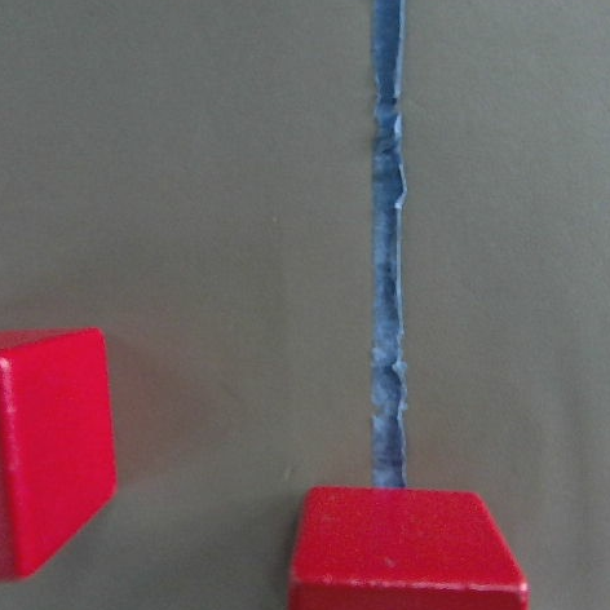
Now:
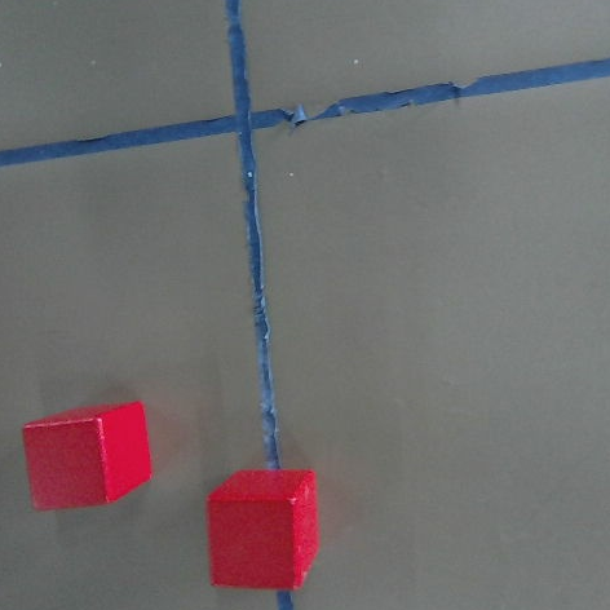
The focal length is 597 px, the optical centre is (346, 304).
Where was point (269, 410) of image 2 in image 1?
[390, 363]
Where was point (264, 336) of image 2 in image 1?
[392, 204]
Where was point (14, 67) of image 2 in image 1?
out of view
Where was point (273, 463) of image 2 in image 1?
[389, 474]
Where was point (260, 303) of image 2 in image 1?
[391, 129]
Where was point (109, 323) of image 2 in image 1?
[34, 151]
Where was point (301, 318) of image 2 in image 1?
[479, 170]
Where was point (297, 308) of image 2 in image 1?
[472, 147]
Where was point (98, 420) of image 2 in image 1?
[1, 365]
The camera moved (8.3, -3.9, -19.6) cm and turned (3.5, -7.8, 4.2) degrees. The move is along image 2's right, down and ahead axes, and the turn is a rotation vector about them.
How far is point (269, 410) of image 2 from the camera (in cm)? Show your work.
Same point in image 1: (390, 363)
Lens distortion: small
Corrected for the turn = (390, 363) rotated by (-3.5, 7.8, -4.2) degrees = (479, 395)
Parallax in x = 479 − 269 = 210 px
Pixels from centre = 479 − 346 = 133 px
Depth = (focal length × move right − pixels from centre × move ahead) ÷ parallax = (597 × 8.3 − 133 × (-19.6)) ÷ 210 = (4955.1 − (-2606.8)) ÷ 210 = 7561.9 ÷ 210 = 36.0 cm
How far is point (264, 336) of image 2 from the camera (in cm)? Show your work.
Same point in image 1: (392, 204)
Lens distortion: small
Corrected for the turn = (392, 204) rotated by (-3.5, 7.8, -4.2) degrees = (468, 234)
Parallax in x = 468 − 264 = 204 px
Pixels from centre = 468 − 346 = 122 px
Depth = (focal length × move right − pixels from centre × move ahead) ÷ parallax = (597 × 8.3 − 122 × (-19.6)) ÷ 204 = (4955.1 − (-2391.2)) ÷ 204 = 7346.3 ÷ 204 = 36.0 cm
